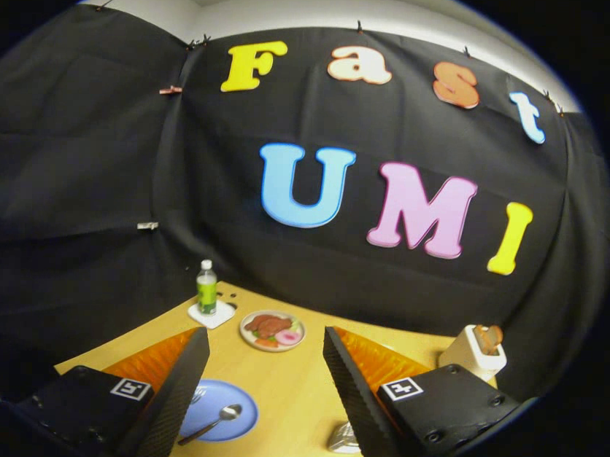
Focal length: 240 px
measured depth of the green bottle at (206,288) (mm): 655
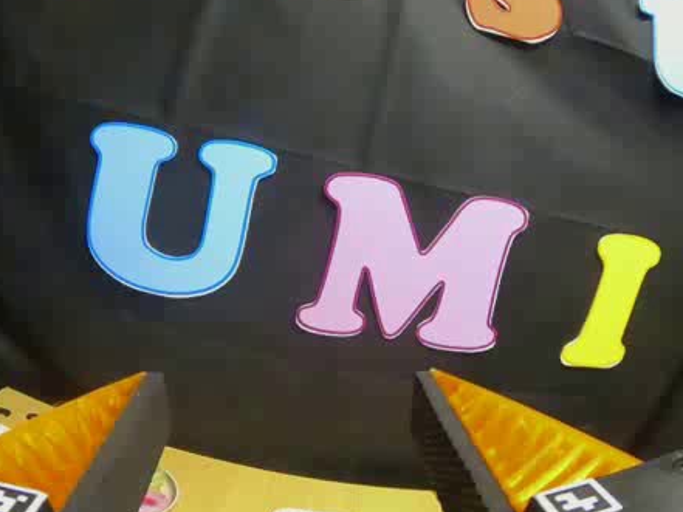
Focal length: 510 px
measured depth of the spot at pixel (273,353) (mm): 842
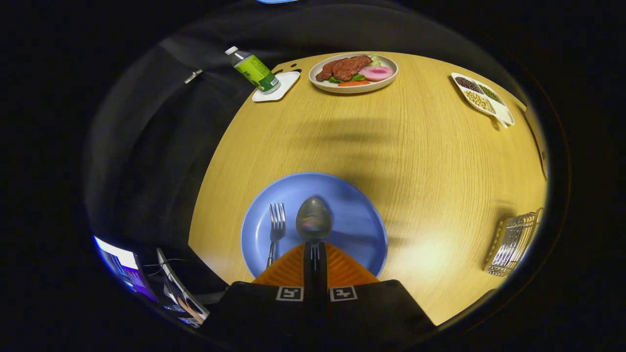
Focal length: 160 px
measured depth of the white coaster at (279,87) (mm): 367
